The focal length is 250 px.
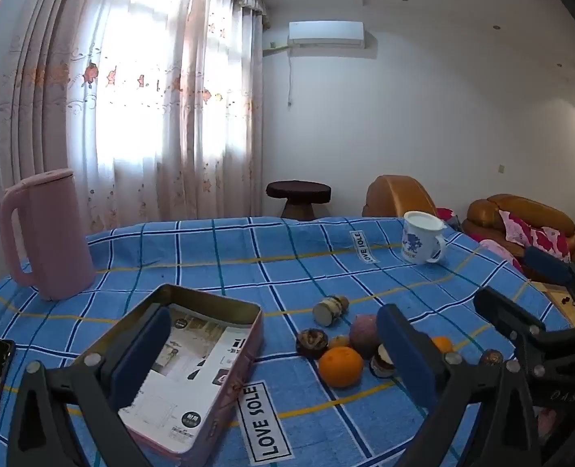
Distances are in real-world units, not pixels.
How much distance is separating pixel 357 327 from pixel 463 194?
2.797 m

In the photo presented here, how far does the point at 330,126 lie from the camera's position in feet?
7.912

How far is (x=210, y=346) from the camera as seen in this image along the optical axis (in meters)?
0.266

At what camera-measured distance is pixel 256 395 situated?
0.208 m

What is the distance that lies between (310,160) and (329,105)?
0.648 metres

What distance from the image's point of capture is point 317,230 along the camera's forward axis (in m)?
0.532

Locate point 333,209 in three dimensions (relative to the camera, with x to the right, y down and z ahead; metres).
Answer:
(0.500, -0.266, 2.665)

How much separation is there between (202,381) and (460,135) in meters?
2.983

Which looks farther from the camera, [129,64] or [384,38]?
[384,38]

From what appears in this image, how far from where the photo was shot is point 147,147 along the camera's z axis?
115.0cm

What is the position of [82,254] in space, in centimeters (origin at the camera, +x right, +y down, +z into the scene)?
(-36.8, 3.7, 33.1)

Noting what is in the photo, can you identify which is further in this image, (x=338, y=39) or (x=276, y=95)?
(x=276, y=95)

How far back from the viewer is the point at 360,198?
100.90 inches

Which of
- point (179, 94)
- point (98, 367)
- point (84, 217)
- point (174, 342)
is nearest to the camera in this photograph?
point (98, 367)

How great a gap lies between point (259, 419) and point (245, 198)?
2259 millimetres

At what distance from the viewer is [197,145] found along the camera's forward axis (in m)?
1.537

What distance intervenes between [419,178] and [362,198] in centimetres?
68.3

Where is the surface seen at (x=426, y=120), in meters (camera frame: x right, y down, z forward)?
(1.492, -1.187, 2.127)

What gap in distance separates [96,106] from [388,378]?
4.248 ft

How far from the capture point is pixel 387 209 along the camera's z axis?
1509mm

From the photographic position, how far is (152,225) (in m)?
0.472

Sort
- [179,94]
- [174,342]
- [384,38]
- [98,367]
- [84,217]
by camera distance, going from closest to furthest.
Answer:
[98,367] → [174,342] → [84,217] → [179,94] → [384,38]

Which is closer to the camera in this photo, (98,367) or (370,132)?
(98,367)
